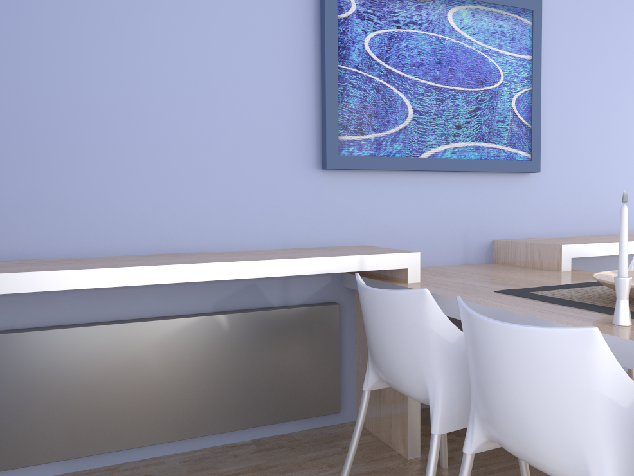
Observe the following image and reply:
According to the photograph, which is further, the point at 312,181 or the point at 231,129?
the point at 312,181

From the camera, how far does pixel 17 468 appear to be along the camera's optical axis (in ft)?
6.85

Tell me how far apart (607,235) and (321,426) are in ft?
6.59

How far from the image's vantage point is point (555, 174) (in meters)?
3.17

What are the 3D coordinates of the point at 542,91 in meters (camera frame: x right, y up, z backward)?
(1.23, 0.80, -3.10)

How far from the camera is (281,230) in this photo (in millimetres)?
2536

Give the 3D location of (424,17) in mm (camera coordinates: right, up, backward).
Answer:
(511, 1048, -2697)

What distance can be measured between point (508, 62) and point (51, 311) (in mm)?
2423

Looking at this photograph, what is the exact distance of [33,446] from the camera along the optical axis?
2.11 meters

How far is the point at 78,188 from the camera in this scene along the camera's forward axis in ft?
7.20

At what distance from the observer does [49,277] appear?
1752 millimetres

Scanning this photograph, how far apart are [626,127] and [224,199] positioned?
2.47 meters

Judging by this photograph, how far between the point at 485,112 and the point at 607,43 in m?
1.05

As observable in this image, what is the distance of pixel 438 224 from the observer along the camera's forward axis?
287 centimetres

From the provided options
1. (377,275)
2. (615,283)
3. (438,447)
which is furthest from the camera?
(377,275)

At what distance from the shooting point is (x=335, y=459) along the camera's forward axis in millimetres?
2323

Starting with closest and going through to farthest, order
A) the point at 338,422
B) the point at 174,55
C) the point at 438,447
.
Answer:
the point at 438,447 → the point at 174,55 → the point at 338,422

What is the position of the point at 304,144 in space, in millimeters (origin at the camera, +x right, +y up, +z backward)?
(-56, 420, -2559)

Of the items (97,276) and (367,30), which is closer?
(97,276)

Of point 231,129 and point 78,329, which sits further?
point 231,129

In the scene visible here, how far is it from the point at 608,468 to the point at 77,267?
1.56 metres

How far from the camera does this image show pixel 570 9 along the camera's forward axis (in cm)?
315

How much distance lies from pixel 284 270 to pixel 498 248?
141cm
